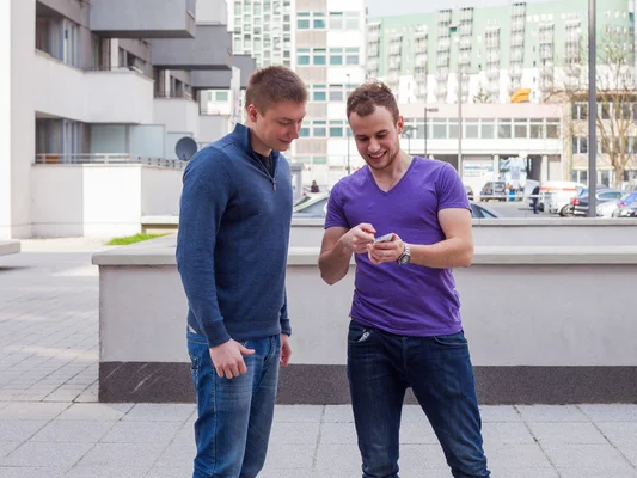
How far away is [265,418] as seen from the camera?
3.94 meters

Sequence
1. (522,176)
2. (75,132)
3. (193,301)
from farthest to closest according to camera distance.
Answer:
1. (522,176)
2. (75,132)
3. (193,301)

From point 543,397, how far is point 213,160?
4.13m

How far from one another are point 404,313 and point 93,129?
34.2 meters

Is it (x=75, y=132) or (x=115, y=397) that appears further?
(x=75, y=132)

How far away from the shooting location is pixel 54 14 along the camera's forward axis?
1310 inches

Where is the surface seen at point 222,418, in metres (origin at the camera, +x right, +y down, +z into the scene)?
(-0.33, 0.61, 3.69)

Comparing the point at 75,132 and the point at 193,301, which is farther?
the point at 75,132

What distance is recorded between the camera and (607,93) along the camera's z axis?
67.4 m

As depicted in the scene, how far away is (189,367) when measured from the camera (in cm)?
704

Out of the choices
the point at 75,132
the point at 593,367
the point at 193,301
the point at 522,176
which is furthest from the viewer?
the point at 522,176

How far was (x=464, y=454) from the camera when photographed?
154 inches

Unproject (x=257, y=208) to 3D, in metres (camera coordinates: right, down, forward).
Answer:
(-0.21, -0.10, 3.69)

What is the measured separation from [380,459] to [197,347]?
2.73ft

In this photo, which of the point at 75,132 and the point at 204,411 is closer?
the point at 204,411

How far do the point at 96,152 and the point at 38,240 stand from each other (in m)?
8.28

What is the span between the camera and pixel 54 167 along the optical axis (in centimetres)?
3086

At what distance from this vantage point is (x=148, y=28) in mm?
36204

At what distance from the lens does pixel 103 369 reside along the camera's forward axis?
7.21 meters

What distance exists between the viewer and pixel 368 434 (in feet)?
13.2

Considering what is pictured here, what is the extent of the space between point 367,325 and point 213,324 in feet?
2.25

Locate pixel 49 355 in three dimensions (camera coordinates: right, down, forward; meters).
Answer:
(-2.35, 1.02, 9.42)

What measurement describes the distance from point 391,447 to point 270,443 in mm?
2232
